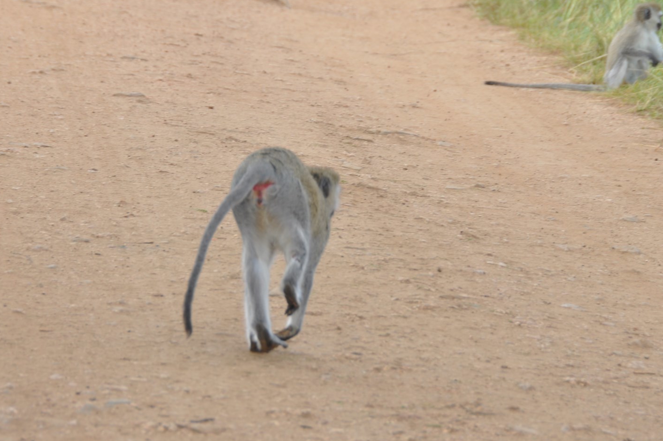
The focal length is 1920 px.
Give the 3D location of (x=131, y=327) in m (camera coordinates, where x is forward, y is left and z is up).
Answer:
(8.01, 0.83, -0.45)

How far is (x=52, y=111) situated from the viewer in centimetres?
1339

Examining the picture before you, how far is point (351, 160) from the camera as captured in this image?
12846 mm

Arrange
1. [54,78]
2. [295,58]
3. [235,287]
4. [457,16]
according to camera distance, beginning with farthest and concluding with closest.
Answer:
1. [457,16]
2. [295,58]
3. [54,78]
4. [235,287]

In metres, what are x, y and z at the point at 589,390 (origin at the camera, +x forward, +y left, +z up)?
(7.77, -1.04, -0.69)

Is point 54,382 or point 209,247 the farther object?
point 209,247

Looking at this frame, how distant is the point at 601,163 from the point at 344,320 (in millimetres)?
5946

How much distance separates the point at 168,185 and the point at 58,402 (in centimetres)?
474

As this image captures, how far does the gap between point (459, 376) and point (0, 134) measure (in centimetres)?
542

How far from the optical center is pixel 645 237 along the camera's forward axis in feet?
37.9

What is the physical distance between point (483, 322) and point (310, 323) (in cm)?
85

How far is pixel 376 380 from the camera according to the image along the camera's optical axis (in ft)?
24.9

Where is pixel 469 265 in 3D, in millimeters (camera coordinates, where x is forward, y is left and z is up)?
(10096, -727, -238)

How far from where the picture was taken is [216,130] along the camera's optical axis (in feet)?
43.9

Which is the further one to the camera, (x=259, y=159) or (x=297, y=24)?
(x=297, y=24)

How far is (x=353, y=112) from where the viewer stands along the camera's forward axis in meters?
15.0

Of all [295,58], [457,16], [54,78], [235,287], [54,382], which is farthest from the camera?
[457,16]

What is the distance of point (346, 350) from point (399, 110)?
757 cm

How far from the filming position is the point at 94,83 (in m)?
14.8

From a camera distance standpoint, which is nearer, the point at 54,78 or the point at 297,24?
the point at 54,78

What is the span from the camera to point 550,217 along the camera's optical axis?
11862mm

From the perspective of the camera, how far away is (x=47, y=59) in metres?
15.6

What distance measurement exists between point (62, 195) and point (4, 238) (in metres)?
1.29
